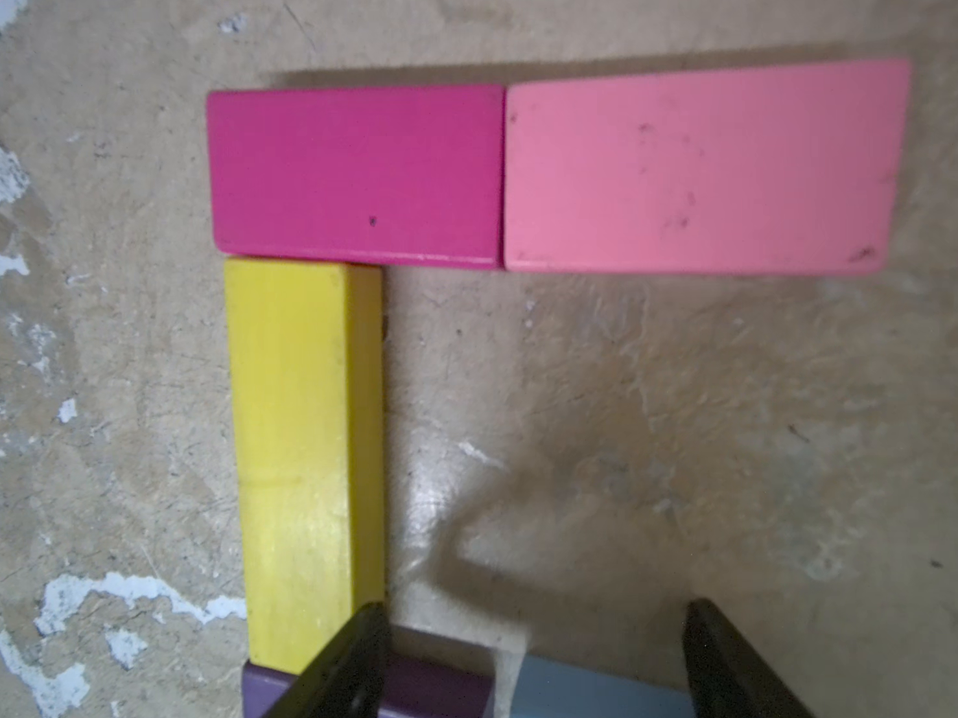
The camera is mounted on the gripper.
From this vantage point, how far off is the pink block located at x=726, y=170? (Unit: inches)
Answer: Approximately 2.7 in.
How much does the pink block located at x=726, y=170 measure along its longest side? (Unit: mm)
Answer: around 60 mm
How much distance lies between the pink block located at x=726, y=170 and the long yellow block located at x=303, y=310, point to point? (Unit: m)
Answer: ~0.081 m
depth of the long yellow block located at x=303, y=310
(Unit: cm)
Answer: About 8.8 cm from the camera.
